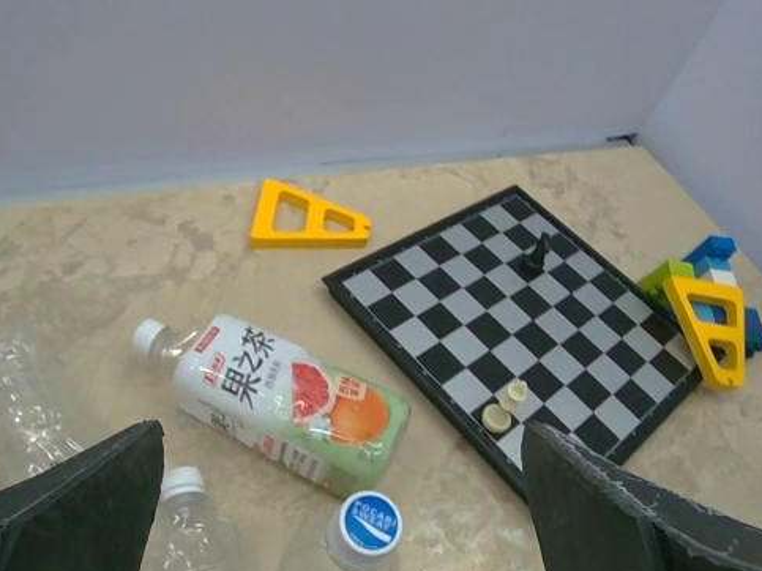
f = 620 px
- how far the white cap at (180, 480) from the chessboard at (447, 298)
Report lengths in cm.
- The segment joining the white cap at (180, 480) and the chessboard at (447, 298) has a length of 31.7cm.
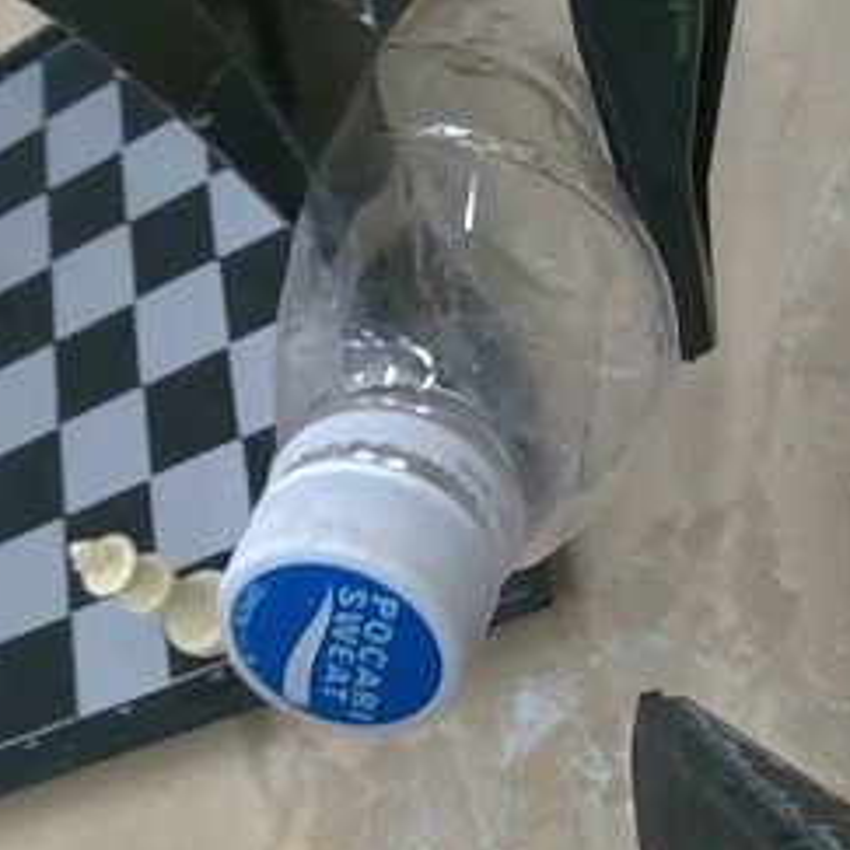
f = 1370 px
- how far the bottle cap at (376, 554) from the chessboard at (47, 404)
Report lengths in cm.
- The segment joining the bottle cap at (376, 554) and the chessboard at (47, 404) has a length of 35.5cm.
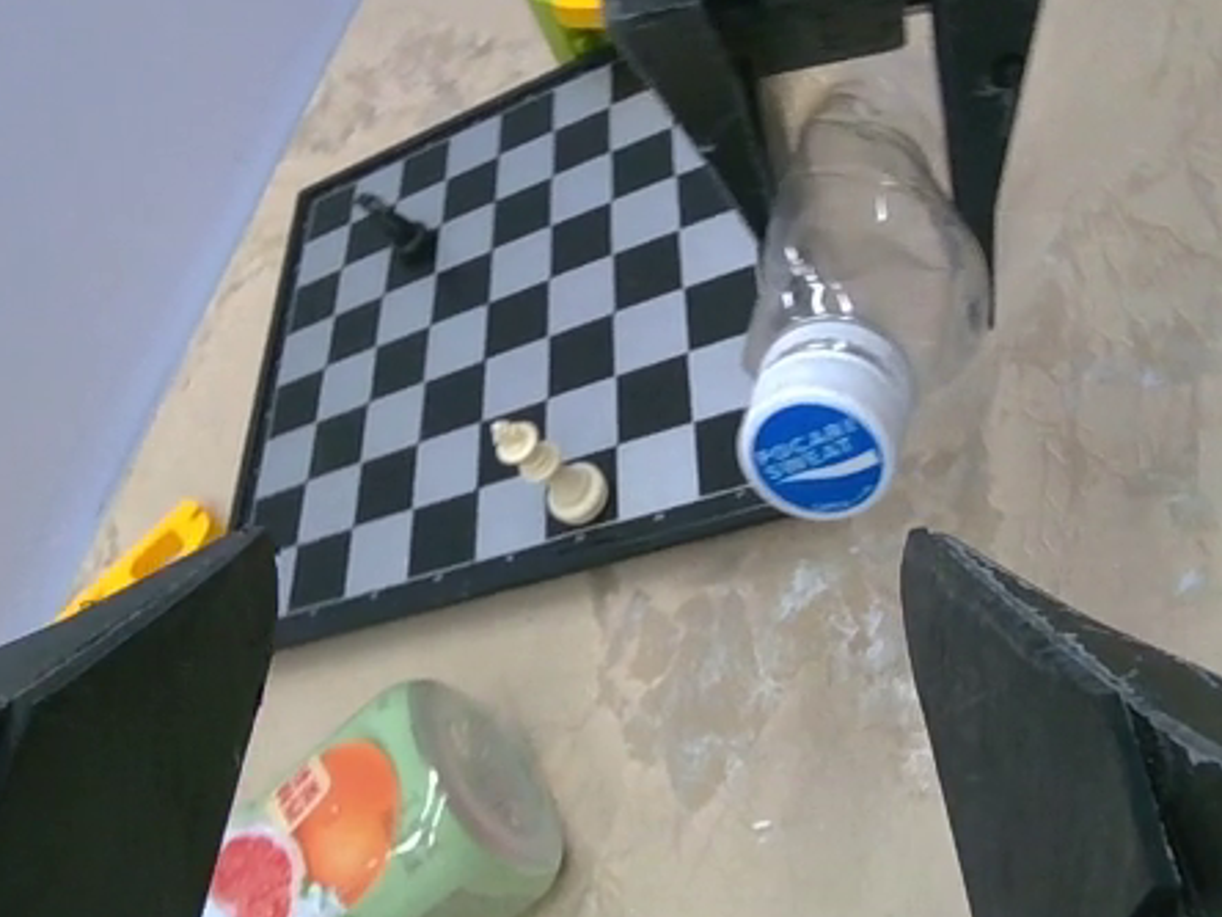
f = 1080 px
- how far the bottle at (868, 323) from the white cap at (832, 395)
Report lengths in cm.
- The segment joining the bottle at (868, 323) and the white cap at (832, 395) has a length of 2.7cm.
